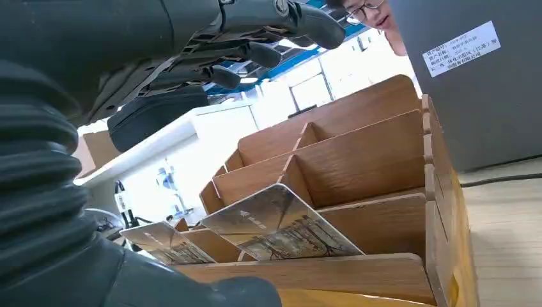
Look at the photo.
Q1. How far is the card near (282, 224) from me, looking through this camera?
A1. 13.0 cm.

Q2. Find the distance between the spot at (369, 229) and the camera.
A2. 15.6 cm.

Q3. The spot at (392, 284) — depth?
A3. 12.4 cm.

Q4. What distance is the spot at (371, 268) from the camera at?
A4. 12.6 cm.

Q5. Calculate the distance from the card near (282, 224) to the spot at (371, 268).
A5. 4.5 cm.

Q6. Now determine: the spot at (398, 178) or the spot at (305, 290), which is farther from the camera?
A6. The spot at (398, 178).

Q7. what's the real distance the spot at (398, 178) to the spot at (419, 231)
A7. 8.3 cm.

Q8. Depth to the spot at (400, 231), please.
A8. 14.9 cm.

